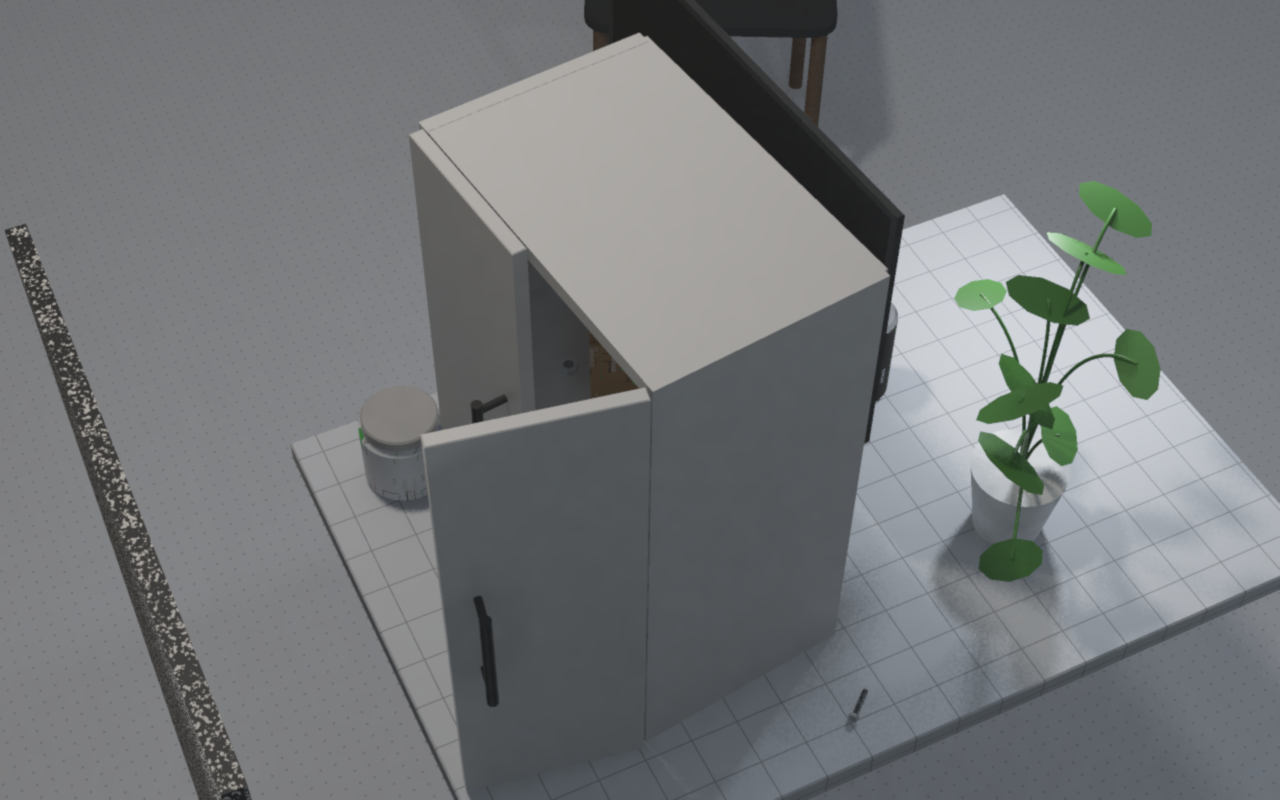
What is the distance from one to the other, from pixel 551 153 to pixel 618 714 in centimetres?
53.2

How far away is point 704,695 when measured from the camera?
1.845 m

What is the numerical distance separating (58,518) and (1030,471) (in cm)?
187.6

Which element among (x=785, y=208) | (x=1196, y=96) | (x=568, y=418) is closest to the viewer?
(x=568, y=418)

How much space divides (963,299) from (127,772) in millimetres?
1568

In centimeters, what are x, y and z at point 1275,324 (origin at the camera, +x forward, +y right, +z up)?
(341.9, 115.2, 13.7)

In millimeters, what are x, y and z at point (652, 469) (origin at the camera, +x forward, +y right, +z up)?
(1519, 10, -56)

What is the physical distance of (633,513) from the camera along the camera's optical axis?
1543 mm

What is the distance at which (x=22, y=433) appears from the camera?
10.588ft

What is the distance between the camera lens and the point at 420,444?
1.969m

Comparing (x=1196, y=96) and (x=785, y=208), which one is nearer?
(x=785, y=208)

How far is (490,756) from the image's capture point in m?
1.764

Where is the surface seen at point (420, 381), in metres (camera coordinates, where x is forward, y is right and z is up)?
(3.312, -0.385, 0.032)

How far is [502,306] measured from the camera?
1616 millimetres

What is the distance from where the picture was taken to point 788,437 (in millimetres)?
1608

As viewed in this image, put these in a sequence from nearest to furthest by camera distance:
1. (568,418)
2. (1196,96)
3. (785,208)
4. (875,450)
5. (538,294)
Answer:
1. (568,418)
2. (785,208)
3. (538,294)
4. (875,450)
5. (1196,96)

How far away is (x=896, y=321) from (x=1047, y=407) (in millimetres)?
284

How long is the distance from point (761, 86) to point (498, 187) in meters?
0.323

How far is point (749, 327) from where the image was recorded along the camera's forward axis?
58.70 inches

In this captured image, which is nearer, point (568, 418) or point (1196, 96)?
point (568, 418)

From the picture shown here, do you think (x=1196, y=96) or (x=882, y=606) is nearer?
(x=882, y=606)

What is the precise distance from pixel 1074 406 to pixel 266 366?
1667 mm

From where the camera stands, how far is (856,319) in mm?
1544
